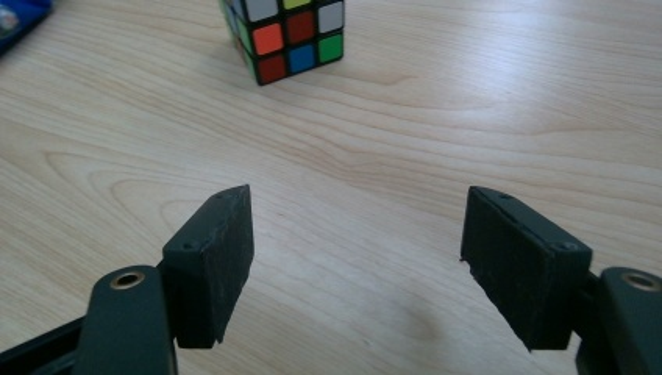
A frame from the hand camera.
I want to know how far point x=586, y=163 is from the camera. Roughly is fine. Answer in a sentence.
I'd estimate 16cm.
Could you estimate how far point x=378, y=221 is from the camera? Roughly is fine. Answer in a sentence.
The camera is 15cm from point x=378, y=221.
Please tell me the depth of point x=441, y=127 as seen from the camera. Roughly is fine. Answer in a sentence.
The depth is 18cm.
Camera distance of point x=174, y=219? Roughly is fine. Tell me briefly.
About 15cm.
For point x=491, y=85 and point x=203, y=342, whose distance to the camera is larger? Answer in a sentence.
Point x=491, y=85 is further.
